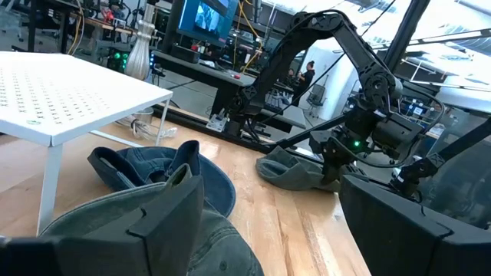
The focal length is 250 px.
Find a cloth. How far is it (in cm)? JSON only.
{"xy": [294, 173], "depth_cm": 58.4}
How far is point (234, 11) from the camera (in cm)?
164.5
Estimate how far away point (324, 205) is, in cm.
57.5
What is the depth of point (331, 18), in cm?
53.8
